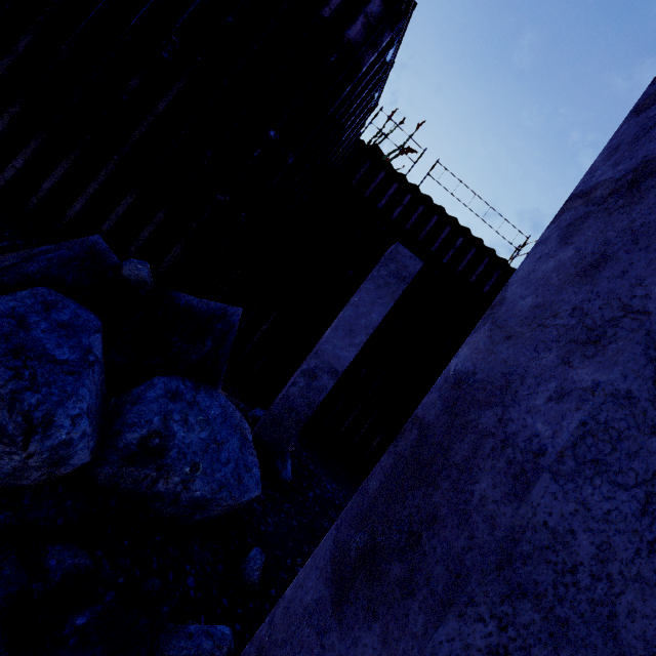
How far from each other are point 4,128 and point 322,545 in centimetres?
696

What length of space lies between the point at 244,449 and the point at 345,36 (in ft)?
20.9

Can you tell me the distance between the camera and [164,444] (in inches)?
103

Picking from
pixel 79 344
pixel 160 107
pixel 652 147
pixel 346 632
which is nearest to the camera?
pixel 346 632

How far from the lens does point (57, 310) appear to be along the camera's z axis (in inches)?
95.0

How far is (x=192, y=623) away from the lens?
6.40ft

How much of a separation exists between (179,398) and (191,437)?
1.17 feet

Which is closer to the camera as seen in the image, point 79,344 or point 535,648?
point 535,648

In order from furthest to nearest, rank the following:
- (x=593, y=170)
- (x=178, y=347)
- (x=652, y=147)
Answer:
(x=178, y=347) > (x=593, y=170) > (x=652, y=147)

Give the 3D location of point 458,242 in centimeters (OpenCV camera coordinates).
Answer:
(387, -253, 971)

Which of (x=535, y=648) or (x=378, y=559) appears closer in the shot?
(x=535, y=648)

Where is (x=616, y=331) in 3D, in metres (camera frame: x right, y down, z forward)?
(0.62, 0.01, 0.70)

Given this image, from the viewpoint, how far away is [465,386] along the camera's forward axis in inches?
41.2

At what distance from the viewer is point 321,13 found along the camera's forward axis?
5254 millimetres

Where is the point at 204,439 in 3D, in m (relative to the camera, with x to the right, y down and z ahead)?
(-1.14, 1.03, 3.02)

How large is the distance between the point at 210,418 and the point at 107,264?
5.99 ft

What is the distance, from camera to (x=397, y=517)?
0.92 m

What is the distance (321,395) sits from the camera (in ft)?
18.4

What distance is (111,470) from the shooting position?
2436 millimetres

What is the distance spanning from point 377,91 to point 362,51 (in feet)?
33.1

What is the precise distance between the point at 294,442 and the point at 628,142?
812cm

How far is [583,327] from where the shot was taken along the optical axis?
31.0 inches

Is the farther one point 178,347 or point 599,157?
point 178,347
